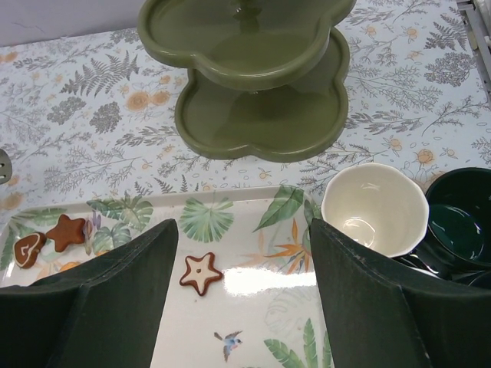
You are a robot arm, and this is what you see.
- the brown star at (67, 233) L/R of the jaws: Left
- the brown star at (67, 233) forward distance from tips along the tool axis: 127 mm
